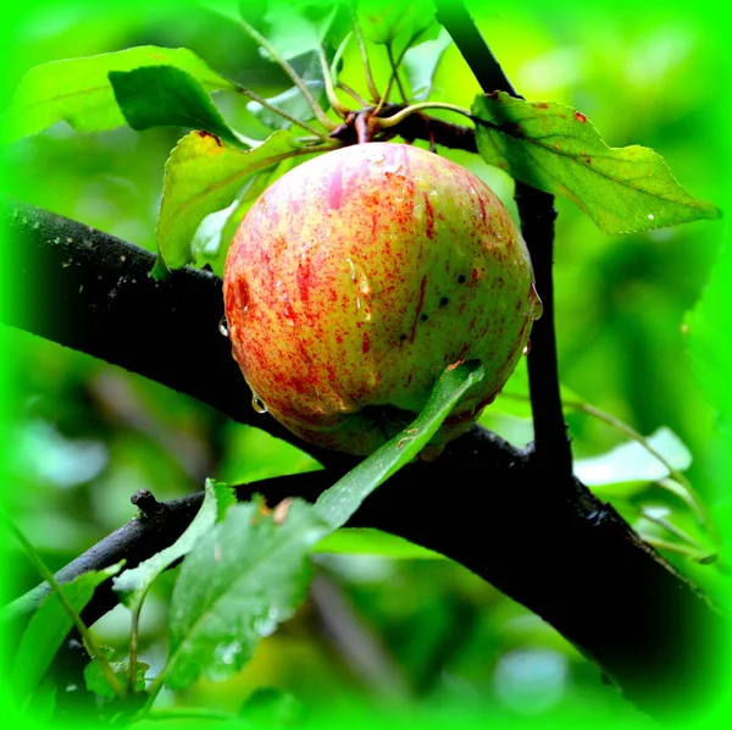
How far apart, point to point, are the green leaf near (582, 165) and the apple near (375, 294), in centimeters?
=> Roughly 6.3 centimetres
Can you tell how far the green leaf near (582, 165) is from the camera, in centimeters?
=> Roughly 31.2 centimetres
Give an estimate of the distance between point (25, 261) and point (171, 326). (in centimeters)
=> Roughly 4.1 centimetres
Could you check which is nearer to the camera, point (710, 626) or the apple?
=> The apple
